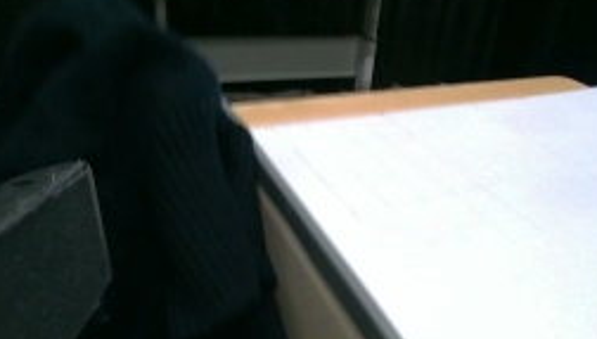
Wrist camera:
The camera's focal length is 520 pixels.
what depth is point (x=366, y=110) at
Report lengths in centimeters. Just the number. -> 57.0
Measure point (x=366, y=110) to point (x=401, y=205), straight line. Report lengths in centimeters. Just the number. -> 21.4
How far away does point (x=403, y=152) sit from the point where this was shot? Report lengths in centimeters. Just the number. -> 45.5
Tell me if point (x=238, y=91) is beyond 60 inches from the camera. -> Yes
